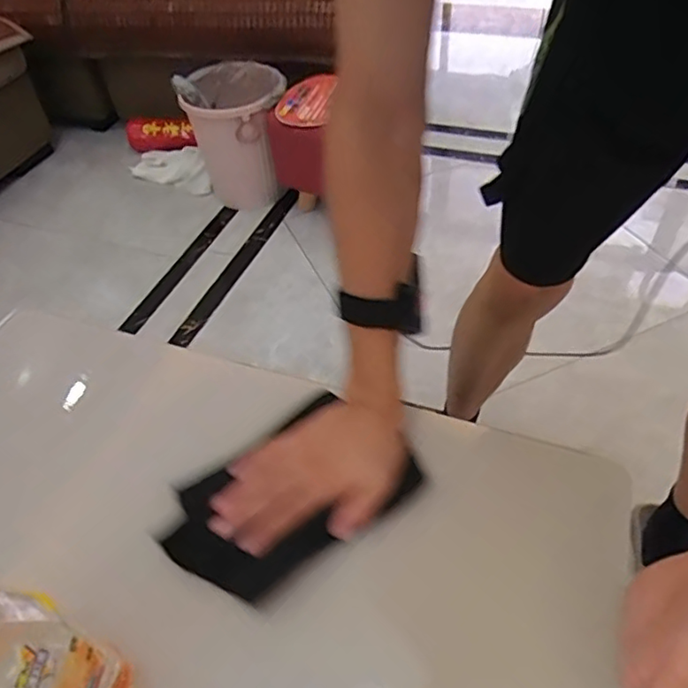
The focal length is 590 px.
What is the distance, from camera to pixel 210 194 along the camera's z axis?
1.604 metres

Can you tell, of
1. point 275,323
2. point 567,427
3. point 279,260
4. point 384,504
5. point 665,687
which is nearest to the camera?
point 665,687

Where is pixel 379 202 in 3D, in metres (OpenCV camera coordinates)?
(0.024, -0.094, 0.390)

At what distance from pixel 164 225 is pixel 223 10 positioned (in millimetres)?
562

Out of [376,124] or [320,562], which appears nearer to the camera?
[376,124]

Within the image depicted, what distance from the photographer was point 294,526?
44.9 cm

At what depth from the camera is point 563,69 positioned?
52.2 cm

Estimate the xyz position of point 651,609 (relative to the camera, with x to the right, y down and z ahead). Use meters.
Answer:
(0.194, 0.168, 0.370)

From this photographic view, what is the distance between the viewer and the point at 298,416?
0.524m

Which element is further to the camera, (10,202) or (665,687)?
(10,202)

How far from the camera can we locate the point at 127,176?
166.3 centimetres

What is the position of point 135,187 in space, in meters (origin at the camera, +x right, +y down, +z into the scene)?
(-0.580, -0.435, 1.631)

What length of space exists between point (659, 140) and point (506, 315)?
23.2cm

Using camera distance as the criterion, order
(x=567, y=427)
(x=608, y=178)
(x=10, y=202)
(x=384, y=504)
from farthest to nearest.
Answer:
(x=10, y=202)
(x=567, y=427)
(x=608, y=178)
(x=384, y=504)

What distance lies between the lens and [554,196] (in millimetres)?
585

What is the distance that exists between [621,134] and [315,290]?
2.834ft

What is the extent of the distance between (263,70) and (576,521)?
1266mm

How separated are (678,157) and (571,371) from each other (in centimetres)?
60.3

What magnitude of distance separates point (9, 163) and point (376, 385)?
162.2 cm

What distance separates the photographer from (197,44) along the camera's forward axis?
1.445 meters

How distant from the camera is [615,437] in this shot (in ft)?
3.336

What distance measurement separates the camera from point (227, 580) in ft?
1.395

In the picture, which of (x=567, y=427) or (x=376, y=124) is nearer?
(x=376, y=124)
